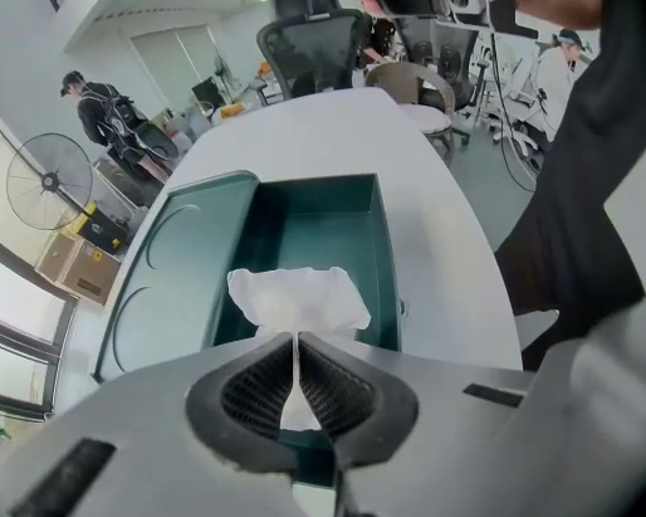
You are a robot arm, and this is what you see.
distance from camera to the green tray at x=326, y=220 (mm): 225
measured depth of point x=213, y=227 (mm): 164
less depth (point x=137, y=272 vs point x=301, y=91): point x=137, y=272
